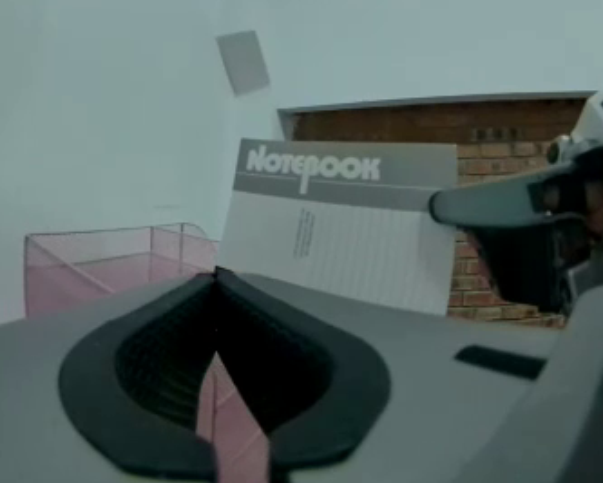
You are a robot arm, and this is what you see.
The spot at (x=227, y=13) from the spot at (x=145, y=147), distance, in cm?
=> approx 57.4 cm
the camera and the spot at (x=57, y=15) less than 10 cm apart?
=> no
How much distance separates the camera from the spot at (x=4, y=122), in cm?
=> The camera is 19.0 cm from the spot at (x=4, y=122).
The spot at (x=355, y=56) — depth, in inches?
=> Roughly 30.9 in.
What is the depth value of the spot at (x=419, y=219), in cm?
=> About 21.6 cm from the camera.
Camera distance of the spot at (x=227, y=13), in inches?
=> That's 25.3 in.
